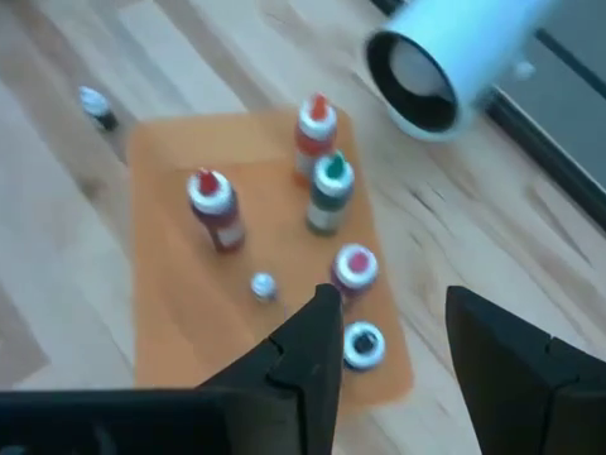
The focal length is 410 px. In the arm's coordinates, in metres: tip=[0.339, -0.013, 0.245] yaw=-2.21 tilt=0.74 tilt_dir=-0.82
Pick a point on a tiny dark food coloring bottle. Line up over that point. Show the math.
Tiny dark food coloring bottle: pixel (364, 341)
Going straight down, the gripper lands at: (319, 363)
Offset right in the picture ≈ 0.023 m
Offset up in the picture ≈ 0.008 m
Picture right, in the arm's axes = (cos(yaw), sin(yaw)) = (cos(-2.21), sin(-2.21)) = (-0.597, -0.803)
Picture up, in the arm's axes = (-sin(yaw), cos(yaw)) = (0.803, -0.597)
Move = offset right · picture right + offset up · picture up = 0.023 · (-0.597, -0.803) + 0.008 · (0.803, -0.597) = (-0.007, -0.023) m
Goal = tip + move = (0.339, -0.013) + (-0.007, -0.023) = (0.332, -0.036) m
Distance to move = √((-0.007)² + (-0.023)²) = 0.024 m
Already lined up (within 0.02 m)? 0.024 ≥ 0.02, so no
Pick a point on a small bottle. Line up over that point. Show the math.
Small bottle: pixel (212, 195)
Going straight down, the gripper lands at: (319, 363)
Offset right in the picture ≈ -0.085 m
Offset up in the picture ≈ 0.106 m
Picture right, in the arm's axes = (cos(yaw), sin(yaw)) = (cos(-2.21), sin(-2.21)) = (-0.597, -0.803)
Picture up, in the arm's axes = (-sin(yaw), cos(yaw)) = (0.803, -0.597)
Move = offset right · picture right + offset up · picture up = -0.085 · (-0.597, -0.803) + 0.106 · (0.803, -0.597) = (0.136, 0.005) m
Goal = tip + move = (0.339, -0.013) + (0.136, 0.005) = (0.475, -0.008) m
Distance to move = √(0.136² + 0.005²) = 0.136 m
Already lined up (within 0.02 m)? 0.136 ≥ 0.02, so no
